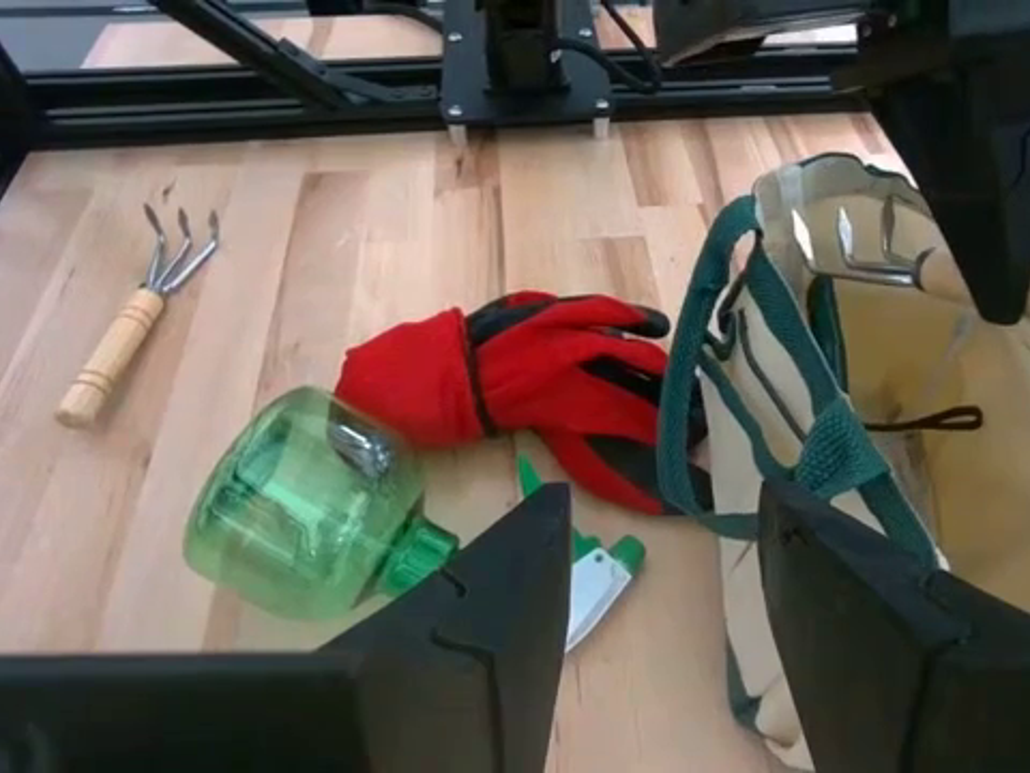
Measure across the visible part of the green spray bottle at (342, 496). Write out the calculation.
Real size: about 8.0 cm
Edge pixels: (267, 611), (386, 432)
Size in pixels = sqrt((386 - 267)^2 + (611 - 432)^2) = 215 px
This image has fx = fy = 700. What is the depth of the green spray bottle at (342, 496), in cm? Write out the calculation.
Depth = focal length * real size / size in pixels = 700 * 8.0 / 215 = 26.0 cm
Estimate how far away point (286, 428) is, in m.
0.273
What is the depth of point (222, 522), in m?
0.252
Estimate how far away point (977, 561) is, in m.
0.291
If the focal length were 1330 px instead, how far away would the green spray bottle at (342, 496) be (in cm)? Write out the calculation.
Depth = focal length * real size / size in pixels = 1330 * 8.0 / 215 = 49.5 cm
